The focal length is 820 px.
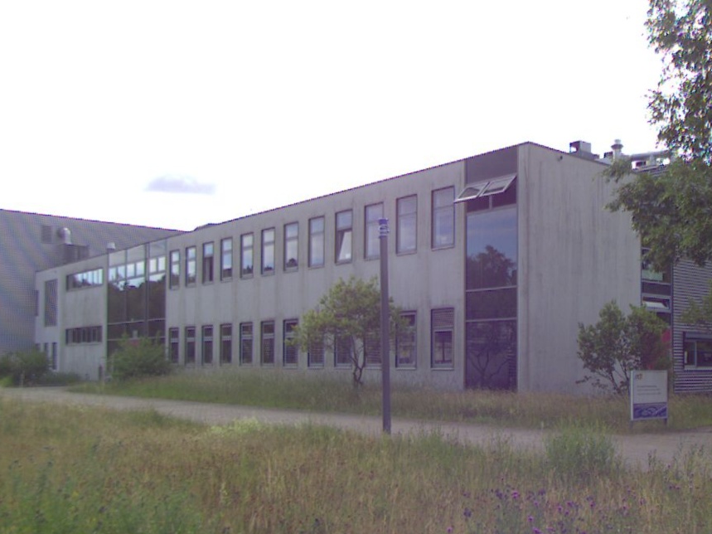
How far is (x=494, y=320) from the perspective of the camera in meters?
28.0

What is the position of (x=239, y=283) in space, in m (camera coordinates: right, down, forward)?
(-5.34, 0.80, 39.10)

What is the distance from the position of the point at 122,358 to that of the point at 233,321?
539cm

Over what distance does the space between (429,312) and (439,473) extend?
1950 centimetres

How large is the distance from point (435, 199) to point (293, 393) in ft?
26.4

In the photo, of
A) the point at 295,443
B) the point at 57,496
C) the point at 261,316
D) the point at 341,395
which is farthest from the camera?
the point at 261,316

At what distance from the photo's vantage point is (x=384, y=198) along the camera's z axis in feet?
101

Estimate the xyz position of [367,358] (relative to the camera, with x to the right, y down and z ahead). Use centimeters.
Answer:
(45, 331, 3088)

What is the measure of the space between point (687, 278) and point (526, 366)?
9513 mm

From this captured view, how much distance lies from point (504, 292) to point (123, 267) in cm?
2894

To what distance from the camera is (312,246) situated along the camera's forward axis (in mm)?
39813

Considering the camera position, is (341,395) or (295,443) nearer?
(295,443)

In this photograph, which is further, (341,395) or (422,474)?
(341,395)

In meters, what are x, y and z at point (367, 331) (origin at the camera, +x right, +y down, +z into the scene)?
(0.37, 1.89, 25.21)

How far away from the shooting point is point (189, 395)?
30.9 metres

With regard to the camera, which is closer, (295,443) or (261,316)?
(295,443)

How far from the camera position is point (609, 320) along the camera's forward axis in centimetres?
2271

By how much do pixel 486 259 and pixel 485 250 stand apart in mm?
259

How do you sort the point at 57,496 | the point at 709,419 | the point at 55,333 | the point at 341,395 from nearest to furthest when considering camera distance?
the point at 57,496 < the point at 709,419 < the point at 341,395 < the point at 55,333

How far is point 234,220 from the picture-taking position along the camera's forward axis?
130 ft

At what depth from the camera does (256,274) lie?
37924 millimetres

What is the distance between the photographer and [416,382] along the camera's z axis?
83.6 feet

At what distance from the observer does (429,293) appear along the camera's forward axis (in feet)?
93.0
